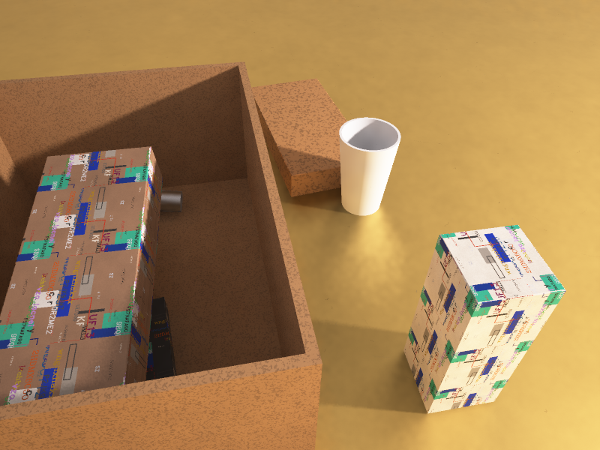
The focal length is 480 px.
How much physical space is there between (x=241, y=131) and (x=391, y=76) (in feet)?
1.352

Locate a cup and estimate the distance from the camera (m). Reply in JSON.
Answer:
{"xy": [366, 165], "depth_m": 0.554}

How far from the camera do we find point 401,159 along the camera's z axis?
711mm

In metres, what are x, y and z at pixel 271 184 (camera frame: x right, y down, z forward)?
(-0.024, -0.034, 0.398)

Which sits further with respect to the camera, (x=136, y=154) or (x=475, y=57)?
(x=475, y=57)

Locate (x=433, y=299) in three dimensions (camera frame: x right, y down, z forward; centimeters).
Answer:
(10.9, 6.1, 38.8)

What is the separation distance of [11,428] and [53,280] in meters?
0.138

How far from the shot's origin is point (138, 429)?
29.2 cm

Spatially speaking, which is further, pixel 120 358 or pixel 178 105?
pixel 178 105

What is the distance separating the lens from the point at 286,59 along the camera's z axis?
945 millimetres

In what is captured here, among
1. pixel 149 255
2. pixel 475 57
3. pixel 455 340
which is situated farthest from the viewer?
pixel 475 57

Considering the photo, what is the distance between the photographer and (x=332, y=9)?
3.742ft

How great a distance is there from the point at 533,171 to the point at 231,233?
1.469 feet

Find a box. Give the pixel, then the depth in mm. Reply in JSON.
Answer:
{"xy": [83, 277], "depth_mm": 377}

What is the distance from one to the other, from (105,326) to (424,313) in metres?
0.258

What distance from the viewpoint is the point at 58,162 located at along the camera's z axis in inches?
17.97

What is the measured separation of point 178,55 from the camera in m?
0.951

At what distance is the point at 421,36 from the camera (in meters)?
1.034

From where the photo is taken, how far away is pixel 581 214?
62.8 centimetres
